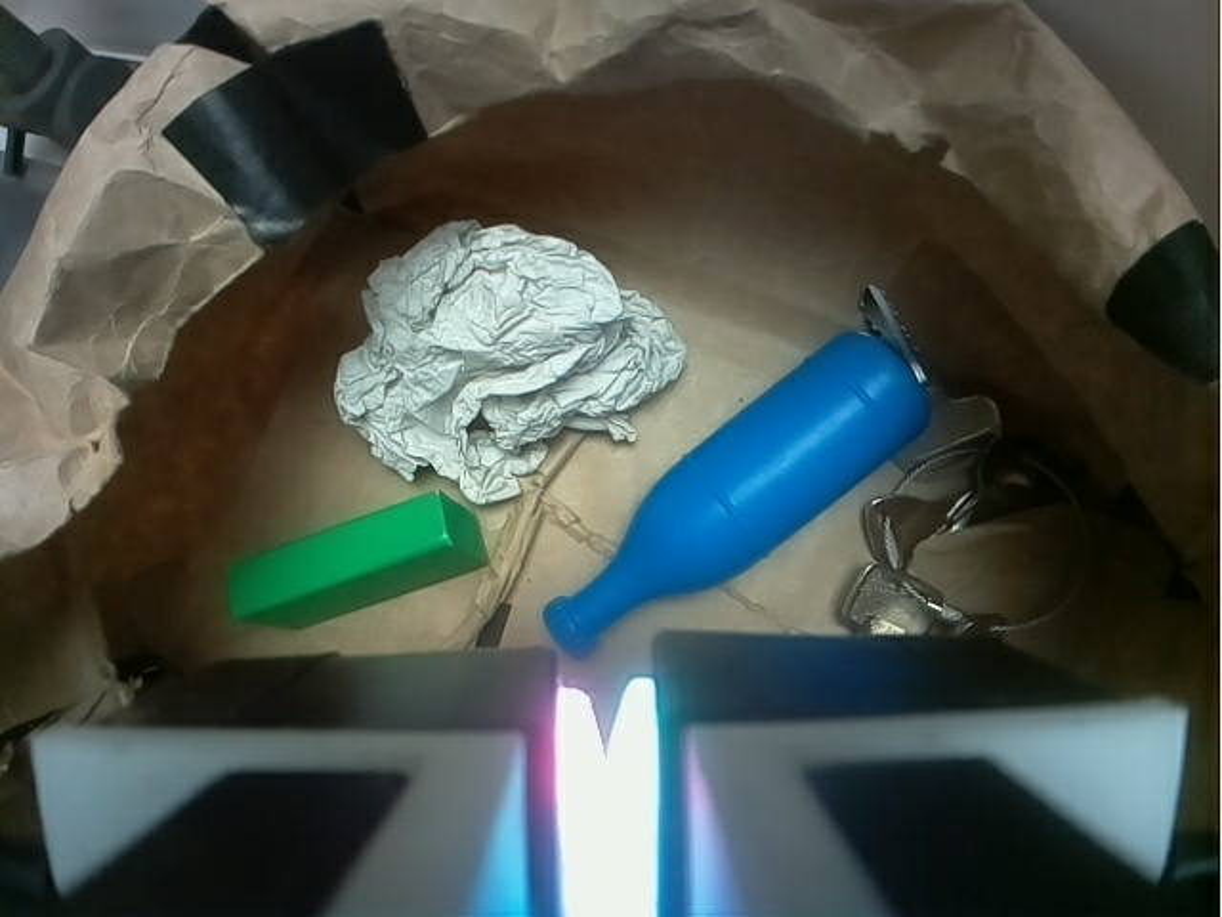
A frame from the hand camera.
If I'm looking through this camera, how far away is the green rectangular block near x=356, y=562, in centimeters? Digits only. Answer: 15.8
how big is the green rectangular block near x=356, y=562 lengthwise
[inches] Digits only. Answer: 2.7
